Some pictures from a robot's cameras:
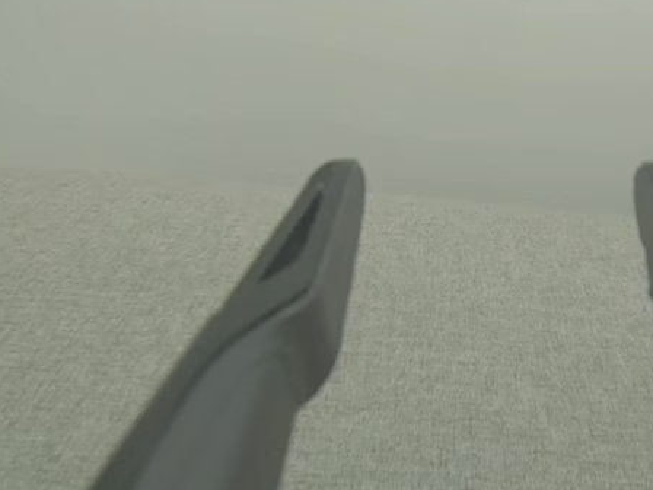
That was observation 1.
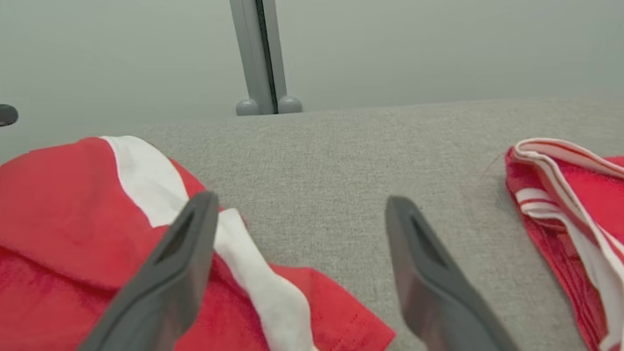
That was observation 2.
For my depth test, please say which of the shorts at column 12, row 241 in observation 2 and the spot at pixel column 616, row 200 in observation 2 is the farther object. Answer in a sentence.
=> The spot at pixel column 616, row 200 in observation 2 is more distant.
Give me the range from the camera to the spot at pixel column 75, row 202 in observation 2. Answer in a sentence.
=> Its depth is about 22.4 centimeters.
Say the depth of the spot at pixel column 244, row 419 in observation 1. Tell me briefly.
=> 7.8 centimeters, roughly.
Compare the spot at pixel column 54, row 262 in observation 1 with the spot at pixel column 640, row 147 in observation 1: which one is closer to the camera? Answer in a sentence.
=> Pretty sure it's the spot at pixel column 54, row 262 in observation 1.
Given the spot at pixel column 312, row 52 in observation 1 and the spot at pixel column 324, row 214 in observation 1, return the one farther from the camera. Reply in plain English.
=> The spot at pixel column 312, row 52 in observation 1, by depth.
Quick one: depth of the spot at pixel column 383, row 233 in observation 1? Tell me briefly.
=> Depth: 38.5 centimeters.
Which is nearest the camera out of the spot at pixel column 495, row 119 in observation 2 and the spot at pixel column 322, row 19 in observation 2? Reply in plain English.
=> The spot at pixel column 495, row 119 in observation 2, by the look of it.
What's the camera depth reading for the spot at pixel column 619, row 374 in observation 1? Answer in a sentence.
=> I'd estimate 28.6 centimeters.
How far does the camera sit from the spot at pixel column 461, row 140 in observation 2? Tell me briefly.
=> Depth: 34.4 centimeters.
